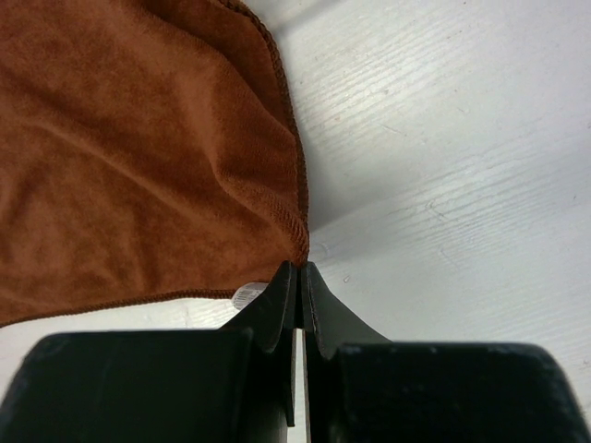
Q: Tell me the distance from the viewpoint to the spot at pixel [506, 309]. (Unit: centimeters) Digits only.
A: 19.7
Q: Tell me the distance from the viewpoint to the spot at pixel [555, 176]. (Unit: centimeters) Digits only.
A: 17.7
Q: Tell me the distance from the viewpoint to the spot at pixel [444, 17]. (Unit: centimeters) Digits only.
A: 17.2
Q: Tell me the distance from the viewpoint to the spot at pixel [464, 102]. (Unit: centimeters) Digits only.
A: 17.9
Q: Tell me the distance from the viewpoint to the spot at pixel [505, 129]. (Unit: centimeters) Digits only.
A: 17.8
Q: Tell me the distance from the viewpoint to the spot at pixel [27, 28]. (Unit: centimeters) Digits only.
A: 21.6
